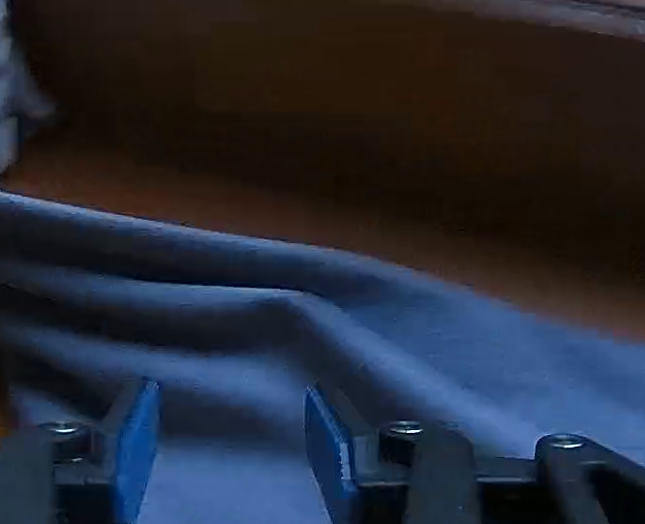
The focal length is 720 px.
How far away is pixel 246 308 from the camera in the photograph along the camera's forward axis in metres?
0.247

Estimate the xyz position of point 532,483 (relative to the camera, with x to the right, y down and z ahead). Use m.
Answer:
(0.028, 0.030, 0.091)

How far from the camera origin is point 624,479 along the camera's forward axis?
3.35 inches

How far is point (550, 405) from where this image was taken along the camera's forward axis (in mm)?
235

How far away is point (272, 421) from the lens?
0.234m

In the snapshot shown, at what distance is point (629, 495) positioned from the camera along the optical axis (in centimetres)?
8.3

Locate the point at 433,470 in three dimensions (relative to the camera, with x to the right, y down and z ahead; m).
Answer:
(0.015, 0.027, 0.091)

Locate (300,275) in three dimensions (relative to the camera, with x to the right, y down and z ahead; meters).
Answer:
(-0.008, 0.005, 0.251)

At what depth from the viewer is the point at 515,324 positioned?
251mm

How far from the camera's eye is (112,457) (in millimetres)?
93

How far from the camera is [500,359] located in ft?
0.806

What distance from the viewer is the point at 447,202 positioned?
0.314 meters
